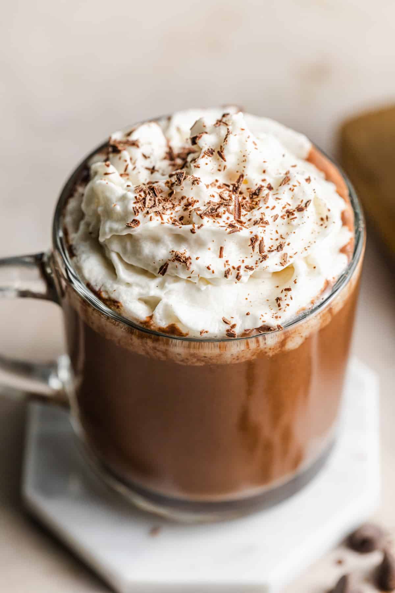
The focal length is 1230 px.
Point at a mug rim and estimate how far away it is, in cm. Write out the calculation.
Position in the image: (132, 324)
Endpoints: (54, 248), (355, 265)
Size in pixels = sqrt((355 - 54)**2 + (265 - 248)**2) = 301 px
True size ~ 8.2 cm
Depth = focal length * true size / size in pixels = 1230 * 8.2 / 301 = 33.5 cm
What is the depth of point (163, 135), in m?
0.354
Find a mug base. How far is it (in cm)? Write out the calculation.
Position in the image: (198, 506)
Endpoints: (99, 477), (310, 481)
Size in pixels = sqrt((310 - 99)**2 + (481 - 477)**2) = 211 px
True size ~ 6.5 cm
Depth = focal length * true size / size in pixels = 1230 * 6.5 / 211 = 37.9 cm
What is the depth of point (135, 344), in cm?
32.5
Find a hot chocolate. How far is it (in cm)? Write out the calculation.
Position in the image: (211, 306)
Endpoints: (205, 501), (214, 110)
Size in pixels = sqrt((214 - 205)**2 + (501 - 110)**2) = 391 px
True size ~ 10.6 cm
Depth = focal length * true size / size in pixels = 1230 * 10.6 / 391 = 33.3 cm
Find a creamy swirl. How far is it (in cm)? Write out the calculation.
Position in the image: (210, 224)
Endpoints: (65, 217), (350, 234)
Size in pixels = sqrt((350 - 65)**2 + (234 - 217)**2) = 286 px
True size ~ 7.6 cm
Depth = focal length * true size / size in pixels = 1230 * 7.6 / 286 = 32.7 cm
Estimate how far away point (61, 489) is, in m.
0.390
